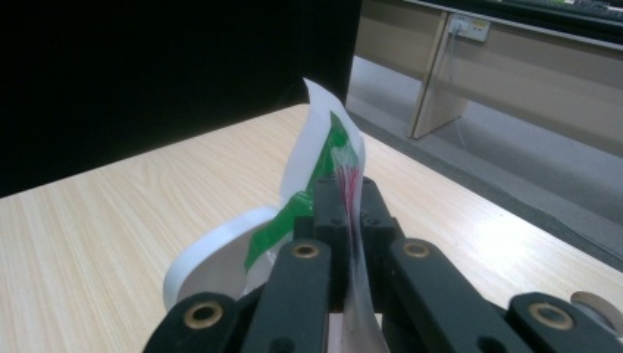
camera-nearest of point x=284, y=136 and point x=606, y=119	point x=284, y=136
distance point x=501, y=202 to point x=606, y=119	0.535 metres
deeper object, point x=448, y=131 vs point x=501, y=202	point x=448, y=131
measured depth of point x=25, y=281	0.307 metres
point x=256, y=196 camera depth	0.426 metres
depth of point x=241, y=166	0.474 metres
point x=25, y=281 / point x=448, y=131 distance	2.213 metres
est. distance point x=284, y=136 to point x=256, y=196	0.162 metres
